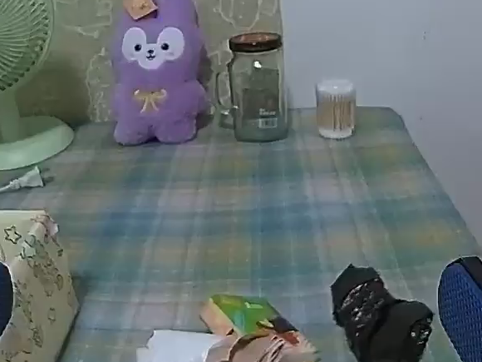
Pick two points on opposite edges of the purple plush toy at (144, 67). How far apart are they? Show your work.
Real size ≈ 12.5 cm
Edge pixels: (113, 70), (199, 64)
Size in pixels = sqrt((199 - 113)^2 + (70 - 64)^2) = 86 px
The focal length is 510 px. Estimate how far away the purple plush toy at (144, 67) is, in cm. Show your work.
Depth = focal length * real size / size in pixels = 510 * 12.5 / 86 = 74.1 cm
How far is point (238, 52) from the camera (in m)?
0.684
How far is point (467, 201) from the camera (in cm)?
86.2
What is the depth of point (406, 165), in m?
0.605
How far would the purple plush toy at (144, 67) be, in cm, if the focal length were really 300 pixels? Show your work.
Depth = focal length * real size / size in pixels = 300 * 12.5 / 86 = 43.6 cm
